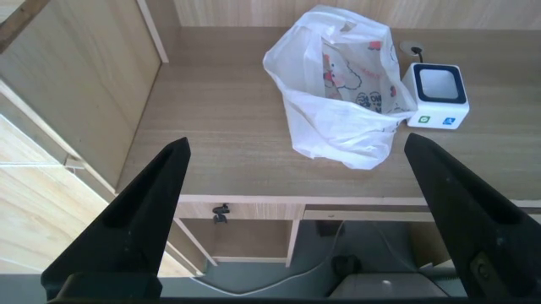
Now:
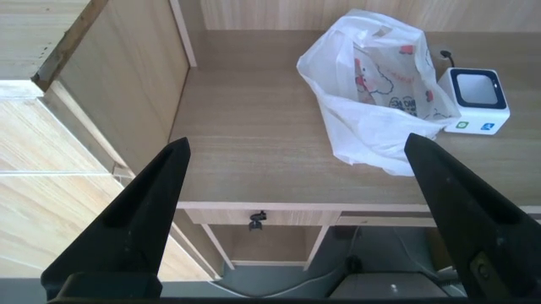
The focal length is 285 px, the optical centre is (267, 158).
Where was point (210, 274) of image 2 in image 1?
[191, 269]
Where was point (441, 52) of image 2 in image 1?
[412, 49]
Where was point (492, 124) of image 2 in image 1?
[453, 119]
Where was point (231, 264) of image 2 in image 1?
[212, 260]
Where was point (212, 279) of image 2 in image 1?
[193, 275]
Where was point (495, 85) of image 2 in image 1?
[457, 80]
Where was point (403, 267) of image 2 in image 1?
[385, 263]
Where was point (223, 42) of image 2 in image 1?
[197, 39]
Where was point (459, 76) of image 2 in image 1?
[422, 71]
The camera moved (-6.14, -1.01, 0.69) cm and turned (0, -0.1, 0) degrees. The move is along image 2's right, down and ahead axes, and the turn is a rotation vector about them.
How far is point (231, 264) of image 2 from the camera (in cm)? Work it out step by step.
Same point in image 1: (212, 260)
Lens distortion: small
Without the rotation = (212, 260) rotated by (0, 0.1, 0) degrees = (213, 260)
Shift in x = 213 − 231 = -18 px
Pixels from centre = 213 − 267 = -54 px
Depth = (focal length × move right − pixels from centre × move ahead) / shift = (285 × (-6.14) − (-54) × 0.69) / (-18) = (-1749.9 − (-37.26)) / (-18) = -1712.64 / (-18) = 95.1 cm
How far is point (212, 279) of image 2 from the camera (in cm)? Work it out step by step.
Same point in image 1: (193, 275)
Lens distortion: small
Without the rotation = (193, 275) rotated by (0, 0.1, 0) degrees = (194, 275)
Shift in x = 194 − 212 = -18 px
Pixels from centre = 194 − 267 = -73 px
Depth = (focal length × move right − pixels from centre × move ahead) / shift = (285 × (-6.14) − (-73) × 0.69) / (-18) = (-1749.9 − (-50.37)) / (-18) = -1699.53 / (-18) = 94.4 cm
